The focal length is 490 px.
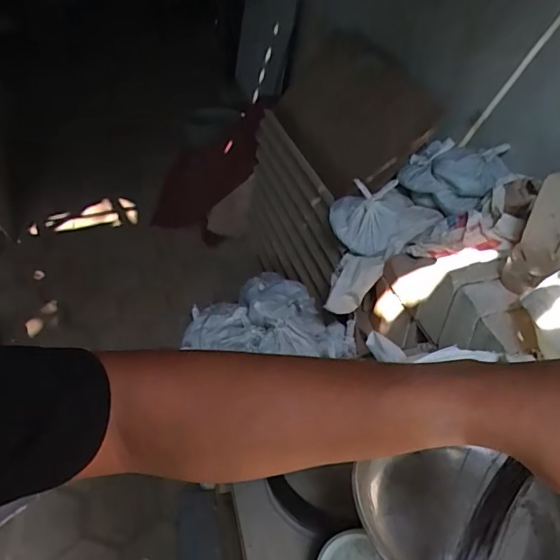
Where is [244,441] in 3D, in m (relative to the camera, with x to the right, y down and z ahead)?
(-0.023, 0.101, 0.306)

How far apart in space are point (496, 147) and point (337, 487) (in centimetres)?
109.2

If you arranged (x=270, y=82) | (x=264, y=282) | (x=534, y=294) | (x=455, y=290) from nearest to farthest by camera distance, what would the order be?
(x=534, y=294) → (x=455, y=290) → (x=264, y=282) → (x=270, y=82)

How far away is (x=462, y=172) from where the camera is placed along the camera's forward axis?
1.401m

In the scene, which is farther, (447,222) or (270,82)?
(270,82)

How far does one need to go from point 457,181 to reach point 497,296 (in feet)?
1.634

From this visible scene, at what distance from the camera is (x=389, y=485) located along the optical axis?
0.594 meters

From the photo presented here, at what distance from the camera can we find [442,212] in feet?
4.809

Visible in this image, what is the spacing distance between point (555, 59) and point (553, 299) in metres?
0.732

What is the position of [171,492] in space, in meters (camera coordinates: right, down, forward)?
(-0.331, 0.650, 1.489)

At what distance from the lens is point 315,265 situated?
193.0cm

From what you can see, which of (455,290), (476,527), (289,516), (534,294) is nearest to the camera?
(476,527)

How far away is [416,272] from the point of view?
128.3 cm

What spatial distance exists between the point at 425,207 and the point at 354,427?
1330 millimetres

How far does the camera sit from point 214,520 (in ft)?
4.576

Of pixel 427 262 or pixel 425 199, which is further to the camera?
pixel 425 199

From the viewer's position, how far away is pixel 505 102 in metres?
1.413

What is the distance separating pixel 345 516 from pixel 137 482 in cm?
92.4

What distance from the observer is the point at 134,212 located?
2.628 metres

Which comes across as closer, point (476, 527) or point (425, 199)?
point (476, 527)

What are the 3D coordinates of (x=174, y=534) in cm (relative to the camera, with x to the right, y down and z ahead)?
(-30.7, 74.2, 142.2)

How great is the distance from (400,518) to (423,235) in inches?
35.35

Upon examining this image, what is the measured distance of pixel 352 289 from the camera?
137.2 centimetres
